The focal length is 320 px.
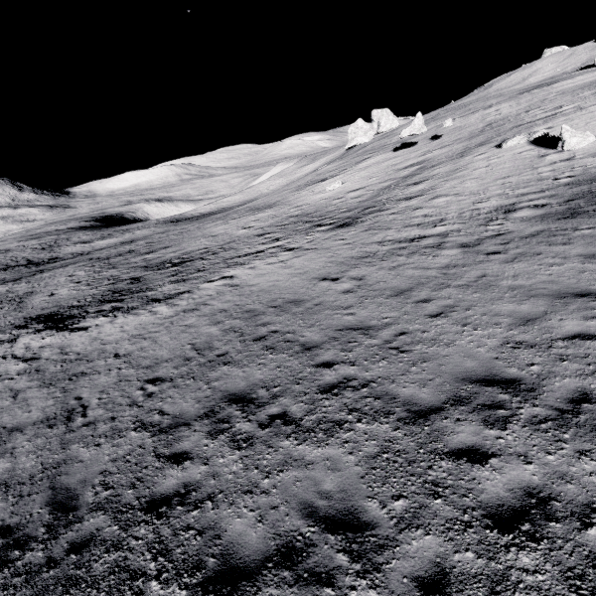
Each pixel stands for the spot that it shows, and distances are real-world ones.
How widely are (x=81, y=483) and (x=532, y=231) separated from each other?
16.5 meters

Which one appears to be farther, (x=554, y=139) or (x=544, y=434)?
(x=554, y=139)

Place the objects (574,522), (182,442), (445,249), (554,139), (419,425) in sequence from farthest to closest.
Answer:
(554,139), (445,249), (182,442), (419,425), (574,522)

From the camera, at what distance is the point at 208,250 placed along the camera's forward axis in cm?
2869

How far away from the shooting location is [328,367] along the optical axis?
339 inches

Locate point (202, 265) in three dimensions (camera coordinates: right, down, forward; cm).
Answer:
(-721, -247, 2404)

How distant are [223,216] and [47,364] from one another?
131ft

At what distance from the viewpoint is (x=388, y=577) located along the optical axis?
163 inches

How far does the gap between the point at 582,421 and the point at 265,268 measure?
619 inches

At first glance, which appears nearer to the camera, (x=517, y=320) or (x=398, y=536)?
(x=398, y=536)

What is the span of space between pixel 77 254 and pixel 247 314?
186 feet

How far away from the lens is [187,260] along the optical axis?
89.0 feet

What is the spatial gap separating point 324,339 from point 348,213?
17583 millimetres

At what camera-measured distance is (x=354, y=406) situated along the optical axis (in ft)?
23.0

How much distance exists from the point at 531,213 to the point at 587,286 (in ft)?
23.9

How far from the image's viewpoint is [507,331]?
7.81 m

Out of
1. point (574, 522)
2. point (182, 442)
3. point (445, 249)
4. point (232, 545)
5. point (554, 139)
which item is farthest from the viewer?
point (554, 139)

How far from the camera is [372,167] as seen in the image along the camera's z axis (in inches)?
1500

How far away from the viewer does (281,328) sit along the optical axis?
37.7 feet

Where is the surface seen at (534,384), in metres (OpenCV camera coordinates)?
(4.63, 1.69, 6.18)

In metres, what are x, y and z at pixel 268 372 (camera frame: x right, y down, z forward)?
(-0.83, 2.13, 9.14)

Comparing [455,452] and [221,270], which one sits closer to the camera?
[455,452]

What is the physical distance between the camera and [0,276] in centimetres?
4760
